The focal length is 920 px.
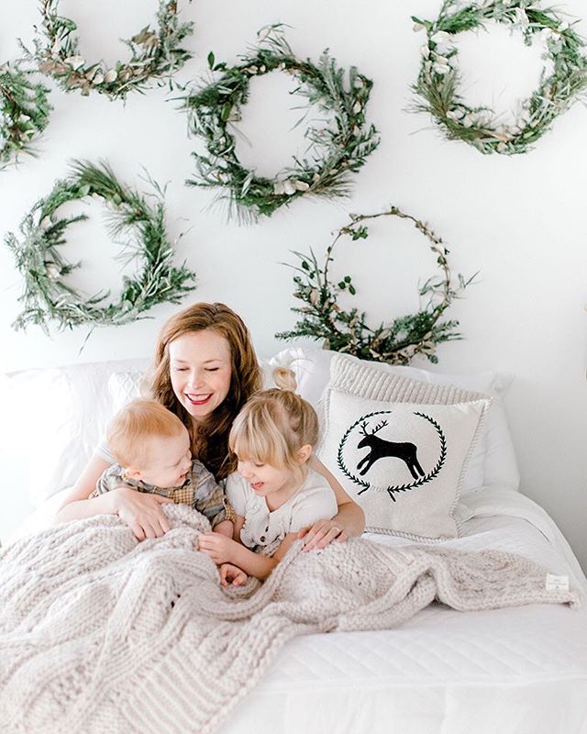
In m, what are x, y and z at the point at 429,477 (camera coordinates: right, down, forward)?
(0.35, 0.28, 2.35)

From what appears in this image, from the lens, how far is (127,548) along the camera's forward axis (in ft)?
5.80

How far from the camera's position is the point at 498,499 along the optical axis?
99.7 inches

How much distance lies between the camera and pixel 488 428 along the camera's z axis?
272cm

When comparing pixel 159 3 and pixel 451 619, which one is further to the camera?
pixel 159 3

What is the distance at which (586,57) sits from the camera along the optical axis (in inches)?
105

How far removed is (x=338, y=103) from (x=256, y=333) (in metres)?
0.75

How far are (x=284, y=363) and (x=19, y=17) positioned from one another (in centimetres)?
133

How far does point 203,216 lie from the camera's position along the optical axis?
113 inches

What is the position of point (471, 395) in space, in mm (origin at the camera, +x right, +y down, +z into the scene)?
(498, 81, 2559)

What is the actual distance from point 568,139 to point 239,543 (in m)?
1.64

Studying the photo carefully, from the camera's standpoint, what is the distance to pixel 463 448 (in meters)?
2.41

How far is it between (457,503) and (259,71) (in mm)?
1396

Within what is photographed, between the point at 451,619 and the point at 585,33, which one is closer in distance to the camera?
the point at 451,619

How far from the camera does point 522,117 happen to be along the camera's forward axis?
107 inches

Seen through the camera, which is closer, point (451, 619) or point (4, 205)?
point (451, 619)

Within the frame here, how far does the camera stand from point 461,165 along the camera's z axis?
9.19ft

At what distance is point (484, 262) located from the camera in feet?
9.31

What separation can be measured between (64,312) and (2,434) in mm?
478

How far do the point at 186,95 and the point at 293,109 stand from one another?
33cm

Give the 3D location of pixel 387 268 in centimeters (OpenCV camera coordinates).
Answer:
(29, -31, 287)
